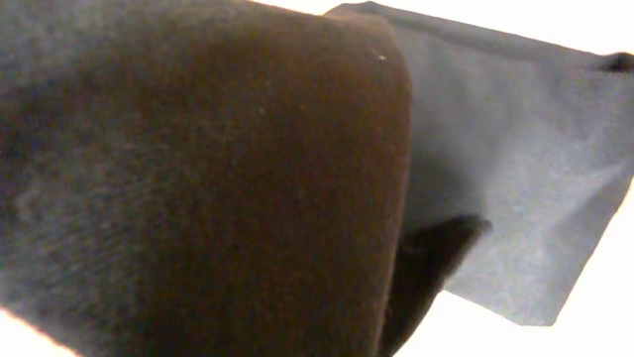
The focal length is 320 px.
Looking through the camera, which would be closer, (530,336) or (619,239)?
(619,239)

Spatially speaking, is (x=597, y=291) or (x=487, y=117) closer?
(x=487, y=117)

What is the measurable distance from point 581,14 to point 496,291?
0.19 metres

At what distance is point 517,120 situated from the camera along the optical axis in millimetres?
188

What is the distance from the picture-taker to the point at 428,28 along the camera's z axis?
0.21 meters

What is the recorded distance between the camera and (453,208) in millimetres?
207

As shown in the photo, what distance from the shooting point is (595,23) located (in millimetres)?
190

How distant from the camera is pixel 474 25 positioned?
0.671 ft

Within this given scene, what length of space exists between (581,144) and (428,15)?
121 mm

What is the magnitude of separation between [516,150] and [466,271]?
0.09 m

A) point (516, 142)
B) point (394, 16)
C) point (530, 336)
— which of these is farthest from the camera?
point (530, 336)

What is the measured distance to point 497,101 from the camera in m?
0.19

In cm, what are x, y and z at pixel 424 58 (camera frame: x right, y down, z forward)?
(6.9, -7.9, 20.9)

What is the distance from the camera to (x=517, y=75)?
192 mm

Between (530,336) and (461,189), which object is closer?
(461,189)

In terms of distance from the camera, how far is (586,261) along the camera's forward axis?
8.18 inches

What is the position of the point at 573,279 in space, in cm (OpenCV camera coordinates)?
(17.3, 6.8, 21.6)

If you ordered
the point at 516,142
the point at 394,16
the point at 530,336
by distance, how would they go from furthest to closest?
the point at 530,336 → the point at 394,16 → the point at 516,142

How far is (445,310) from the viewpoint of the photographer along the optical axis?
265mm

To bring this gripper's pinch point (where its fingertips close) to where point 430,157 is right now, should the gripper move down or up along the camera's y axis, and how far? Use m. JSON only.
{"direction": "up", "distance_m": 0.048}

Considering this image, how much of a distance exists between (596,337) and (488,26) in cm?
24.4

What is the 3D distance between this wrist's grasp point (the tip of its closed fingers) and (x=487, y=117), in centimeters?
15.7

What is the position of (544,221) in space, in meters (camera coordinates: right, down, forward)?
(0.142, 0.027, 0.201)

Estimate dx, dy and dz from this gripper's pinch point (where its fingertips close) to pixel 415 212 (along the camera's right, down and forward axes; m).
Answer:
(0.066, -0.011, 0.120)

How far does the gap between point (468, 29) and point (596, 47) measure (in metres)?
0.07

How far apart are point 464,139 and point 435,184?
33mm
